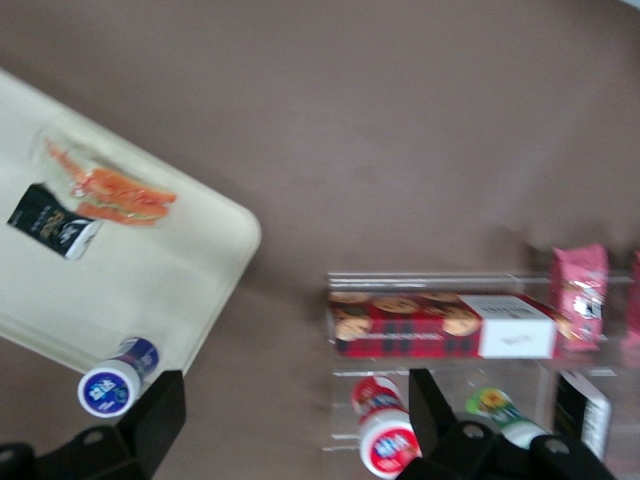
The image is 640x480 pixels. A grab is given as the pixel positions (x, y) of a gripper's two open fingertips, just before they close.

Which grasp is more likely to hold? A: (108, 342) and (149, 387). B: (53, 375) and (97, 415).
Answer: A

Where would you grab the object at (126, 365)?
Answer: [[91, 355], [141, 394]]

